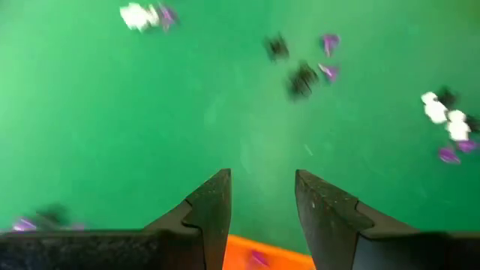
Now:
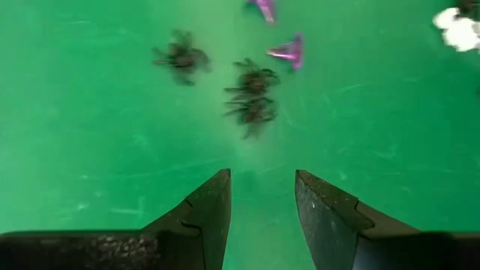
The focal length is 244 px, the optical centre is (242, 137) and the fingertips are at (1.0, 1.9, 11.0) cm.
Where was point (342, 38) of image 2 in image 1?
[362, 79]
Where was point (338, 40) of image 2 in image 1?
[360, 79]
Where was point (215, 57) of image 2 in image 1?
[292, 55]
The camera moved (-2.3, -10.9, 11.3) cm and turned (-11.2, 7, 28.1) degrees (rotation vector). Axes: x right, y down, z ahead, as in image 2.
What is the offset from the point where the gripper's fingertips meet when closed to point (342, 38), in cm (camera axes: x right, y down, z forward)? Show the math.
Match in image 1: (362, 79)
Lens distortion: small
Without the rotation = (362, 79) rotated by (11.2, -7, -28.1) degrees = (283, -15)
Disparity in x = 283 - 342 = -59 px
Pixels from centre = 283 - 242 = 41 px
Depth = (focal length · move right - pixels from centre · move ahead) / disparity = (244 · (-2.3) - 41 · 11.3) / (-59) = (-561.2 - 463.3) / (-59) = -1024.5 / (-59) = 17.4 cm
Right of the camera = (x - centre x) · depth / focal length = (342 - 242) · 17.4 / 244 = 7.1 cm
Down from the camera = (y - centre y) · depth / focal length = (38 - 137) · 17.4 / 244 = -7.1 cm
Offset = (right, down, depth) - fingertips = (7.1, -7.1, 17.4) - (1.0, 1.9, 11.0) = (6.1, -9.0, 6.4) cm
Would closing now pinch that exact spot? no
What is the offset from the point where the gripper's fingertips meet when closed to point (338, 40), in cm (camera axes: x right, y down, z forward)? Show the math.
Match in image 1: (360, 79)
Lens distortion: small
Without the rotation = (360, 79) rotated by (11.2, -7, -28.1) degrees = (281, -14)
Disparity in x = 281 - 338 = -57 px
Pixels from centre = 281 - 242 = 39 px
Depth = (focal length · move right - pixels from centre · move ahead) / disparity = (244 · (-2.3) - 39 · 11.3) / (-57) = (-561.2 - 440.7) / (-57) = -1001.9 / (-57) = 17.6 cm
Right of the camera = (x - centre x) · depth / focal length = (338 - 242) · 17.6 / 244 = 6.9 cm
Down from the camera = (y - centre y) · depth / focal length = (40 - 137) · 17.6 / 244 = -7.0 cm
Offset = (right, down, depth) - fingertips = (6.9, -7.0, 17.6) - (1.0, 1.9, 11.0) = (5.9, -8.9, 6.6) cm
Would closing now pinch that exact spot? no
